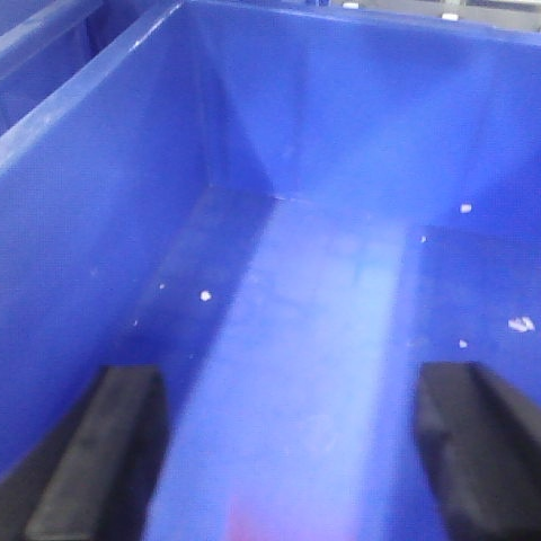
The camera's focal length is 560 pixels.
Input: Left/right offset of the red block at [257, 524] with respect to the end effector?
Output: Left: 1.1 cm.
